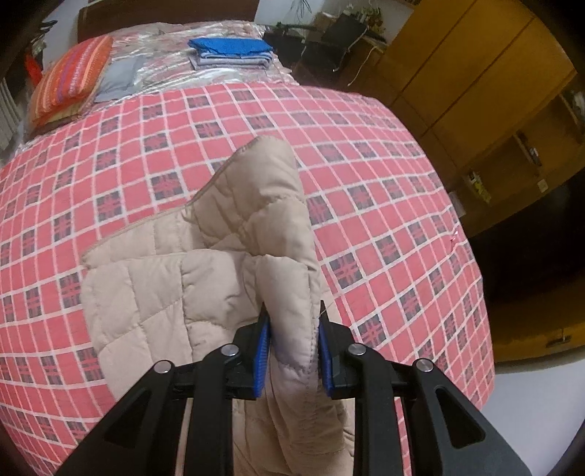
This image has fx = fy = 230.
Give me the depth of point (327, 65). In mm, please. Estimated at 1502 mm.
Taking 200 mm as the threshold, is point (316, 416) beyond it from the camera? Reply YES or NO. NO
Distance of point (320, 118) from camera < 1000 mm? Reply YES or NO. YES
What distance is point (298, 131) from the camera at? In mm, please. Maybe 400 mm.
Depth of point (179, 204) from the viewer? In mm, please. That's 282 mm.
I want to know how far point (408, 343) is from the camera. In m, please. Approximately 0.316 m.
